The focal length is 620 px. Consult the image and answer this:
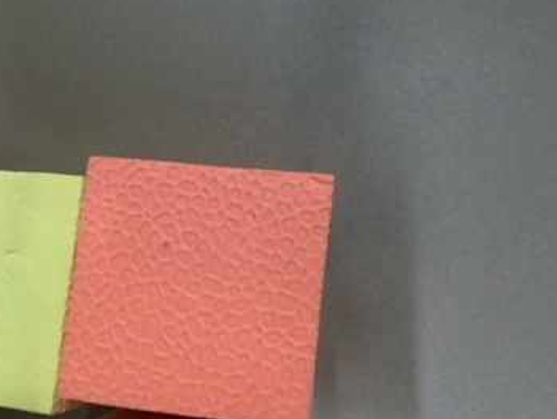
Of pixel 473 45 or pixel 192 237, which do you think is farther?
pixel 473 45

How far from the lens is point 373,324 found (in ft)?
0.642

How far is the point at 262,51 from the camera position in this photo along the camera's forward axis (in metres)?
0.214

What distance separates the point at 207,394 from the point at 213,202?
45 mm

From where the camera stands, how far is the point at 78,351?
5.54 inches

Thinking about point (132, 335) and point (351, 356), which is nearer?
point (132, 335)

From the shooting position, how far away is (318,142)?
20.7 centimetres

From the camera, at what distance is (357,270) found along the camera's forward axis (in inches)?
7.84

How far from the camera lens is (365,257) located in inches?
7.85

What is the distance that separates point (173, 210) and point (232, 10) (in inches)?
3.93

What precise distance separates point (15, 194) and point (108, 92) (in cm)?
7.5

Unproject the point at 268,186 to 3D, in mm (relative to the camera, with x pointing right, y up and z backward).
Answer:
(-2, 5, -146)

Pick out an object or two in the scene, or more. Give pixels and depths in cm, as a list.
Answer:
- orange cube [195, 291]: 14.2 cm

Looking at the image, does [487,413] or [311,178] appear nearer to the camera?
[311,178]

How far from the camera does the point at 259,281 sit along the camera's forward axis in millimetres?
142

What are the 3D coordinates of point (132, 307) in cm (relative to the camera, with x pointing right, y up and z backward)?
(-3.5, -2.3, -14.2)

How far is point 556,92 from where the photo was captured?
0.204 metres
